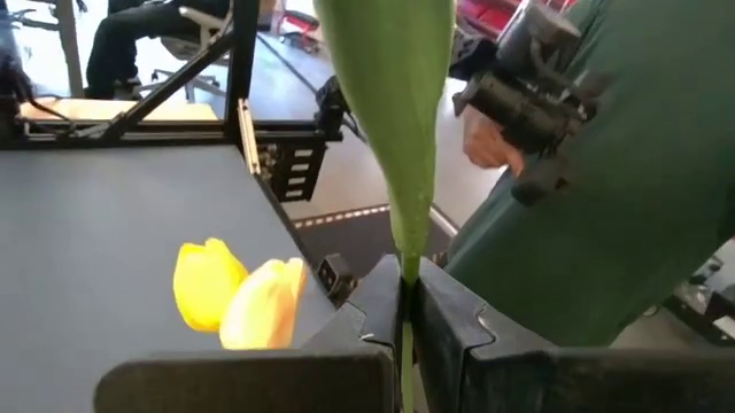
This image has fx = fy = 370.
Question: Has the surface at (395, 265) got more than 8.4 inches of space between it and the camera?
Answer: Nope

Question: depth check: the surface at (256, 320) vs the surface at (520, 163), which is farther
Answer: surface at (520, 163)

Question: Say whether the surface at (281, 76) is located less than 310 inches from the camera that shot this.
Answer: Yep

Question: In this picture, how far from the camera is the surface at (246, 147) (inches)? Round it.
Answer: 30

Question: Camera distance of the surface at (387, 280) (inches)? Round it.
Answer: 3

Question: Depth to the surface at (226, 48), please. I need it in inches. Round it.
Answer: 27

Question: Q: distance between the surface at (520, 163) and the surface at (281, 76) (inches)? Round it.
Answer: 139

